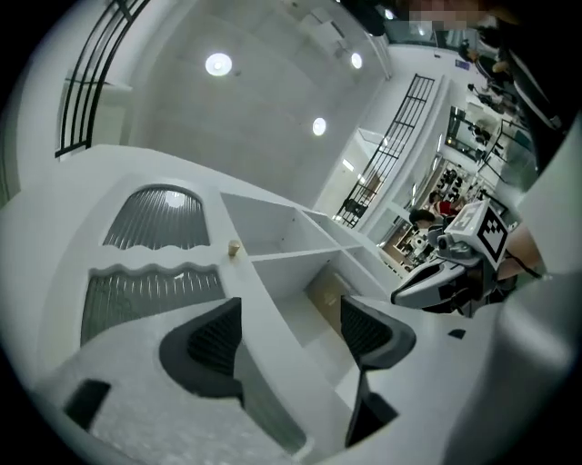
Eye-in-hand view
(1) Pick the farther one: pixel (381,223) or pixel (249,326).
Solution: Pixel (381,223).
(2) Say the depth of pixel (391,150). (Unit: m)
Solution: Approx. 3.65 meters.
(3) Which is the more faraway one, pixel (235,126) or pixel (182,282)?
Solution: Pixel (235,126).
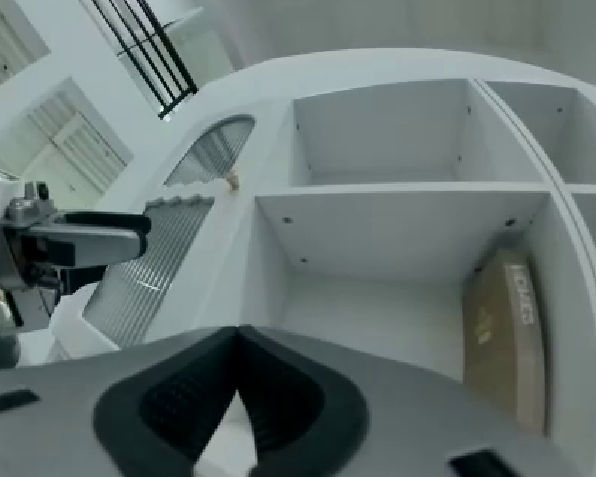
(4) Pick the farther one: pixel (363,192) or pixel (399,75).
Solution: Pixel (399,75).
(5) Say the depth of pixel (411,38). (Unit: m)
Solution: Approx. 3.05 meters.
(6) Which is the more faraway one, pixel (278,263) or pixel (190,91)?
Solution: Pixel (190,91).
